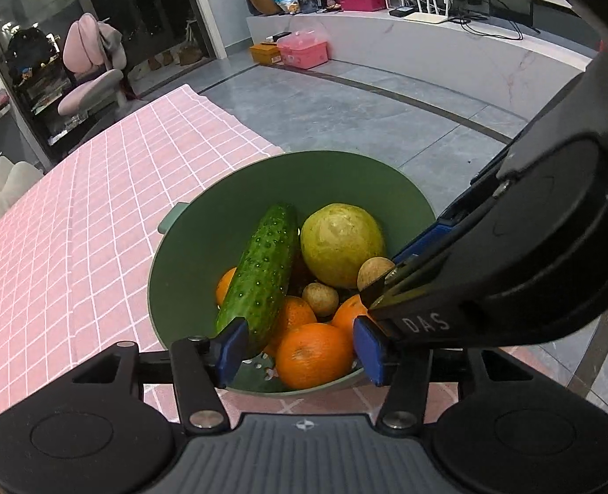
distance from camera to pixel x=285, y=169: 0.27 metres
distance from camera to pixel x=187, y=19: 2.80 metres
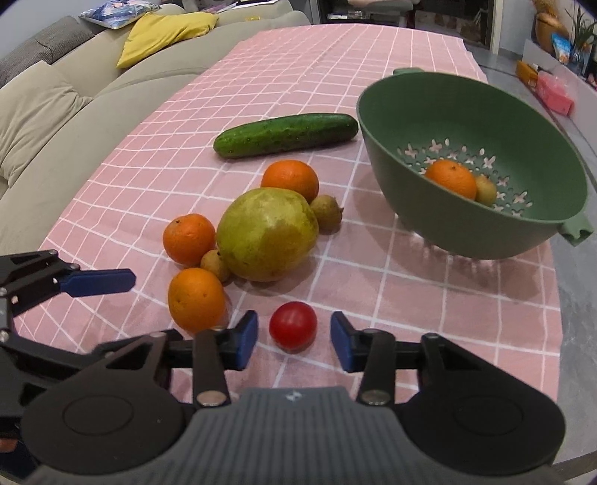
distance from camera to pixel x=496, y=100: 0.20 metres
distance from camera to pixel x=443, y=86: 0.22 metres
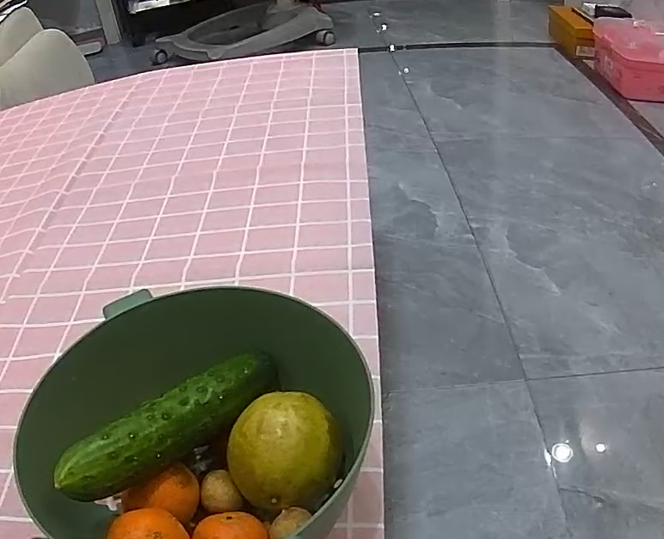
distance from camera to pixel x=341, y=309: 0.50 metres
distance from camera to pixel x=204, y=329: 0.40 metres
